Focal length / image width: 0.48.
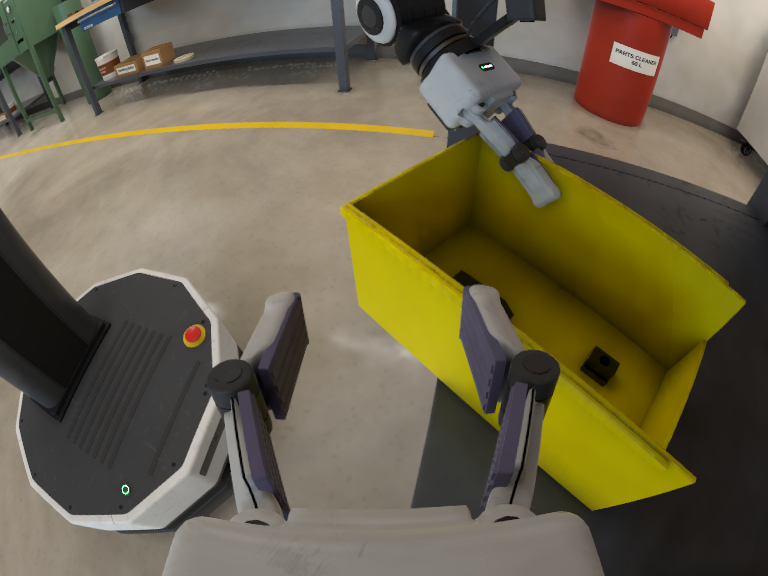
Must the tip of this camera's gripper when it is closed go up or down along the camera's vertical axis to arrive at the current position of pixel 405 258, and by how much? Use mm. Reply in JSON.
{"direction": "up", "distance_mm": 33}

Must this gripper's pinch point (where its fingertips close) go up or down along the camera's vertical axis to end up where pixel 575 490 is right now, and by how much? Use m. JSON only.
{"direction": "down", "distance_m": 0.133}

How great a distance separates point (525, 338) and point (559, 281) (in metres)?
0.191

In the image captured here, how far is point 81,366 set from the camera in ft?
1.798

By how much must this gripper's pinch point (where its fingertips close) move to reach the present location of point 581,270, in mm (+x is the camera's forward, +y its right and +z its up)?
(170, 182, 32)

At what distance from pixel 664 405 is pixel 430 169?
10.75 inches

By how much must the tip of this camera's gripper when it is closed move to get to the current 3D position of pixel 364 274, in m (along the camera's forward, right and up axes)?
(0.149, -0.015, 0.027)

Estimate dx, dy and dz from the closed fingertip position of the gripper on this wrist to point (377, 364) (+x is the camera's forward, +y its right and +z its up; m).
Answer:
(0.708, -0.015, -0.162)

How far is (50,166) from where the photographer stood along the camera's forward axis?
1712 millimetres

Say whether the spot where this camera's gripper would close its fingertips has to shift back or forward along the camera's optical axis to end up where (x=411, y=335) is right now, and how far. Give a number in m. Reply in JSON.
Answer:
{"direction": "forward", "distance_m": 0.147}

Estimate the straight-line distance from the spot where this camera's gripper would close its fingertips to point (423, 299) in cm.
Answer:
10.2

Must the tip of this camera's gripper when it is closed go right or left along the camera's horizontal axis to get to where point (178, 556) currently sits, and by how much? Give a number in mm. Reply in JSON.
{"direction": "left", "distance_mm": 32}

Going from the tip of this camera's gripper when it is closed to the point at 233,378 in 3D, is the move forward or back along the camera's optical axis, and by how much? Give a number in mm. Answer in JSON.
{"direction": "back", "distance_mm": 40}

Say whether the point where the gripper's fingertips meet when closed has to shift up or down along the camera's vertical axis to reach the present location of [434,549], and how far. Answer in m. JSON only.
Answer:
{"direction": "down", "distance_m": 0.022}

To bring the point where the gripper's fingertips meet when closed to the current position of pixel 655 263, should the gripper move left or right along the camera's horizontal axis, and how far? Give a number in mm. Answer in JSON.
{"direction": "right", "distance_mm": 216}

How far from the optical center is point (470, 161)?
0.317 metres

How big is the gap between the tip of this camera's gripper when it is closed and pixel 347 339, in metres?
0.764

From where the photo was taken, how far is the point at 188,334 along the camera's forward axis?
1.956ft

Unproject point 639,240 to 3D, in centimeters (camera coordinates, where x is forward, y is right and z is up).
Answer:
(24.0, 20.1, 3.7)

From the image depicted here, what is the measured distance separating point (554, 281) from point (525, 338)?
0.194m
